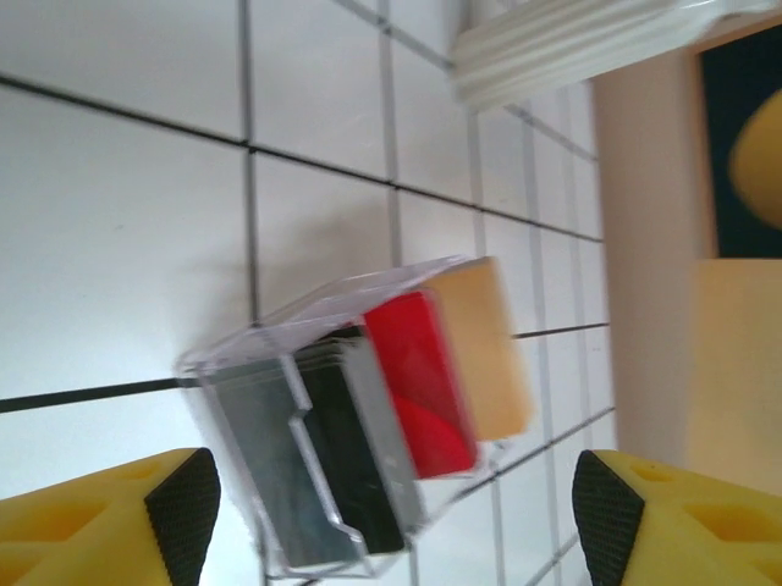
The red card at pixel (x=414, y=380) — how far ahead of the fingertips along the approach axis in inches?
3.9 inches in the pointing direction.
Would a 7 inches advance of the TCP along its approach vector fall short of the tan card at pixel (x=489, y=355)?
no
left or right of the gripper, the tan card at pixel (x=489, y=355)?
Right, no doubt.
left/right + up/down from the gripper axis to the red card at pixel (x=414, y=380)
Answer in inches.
It's 0.4 inches right and 2.0 inches down.
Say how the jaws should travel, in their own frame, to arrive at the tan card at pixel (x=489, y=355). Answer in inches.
You'd move 1.7 inches right, 2.0 inches down and 4.7 inches forward.
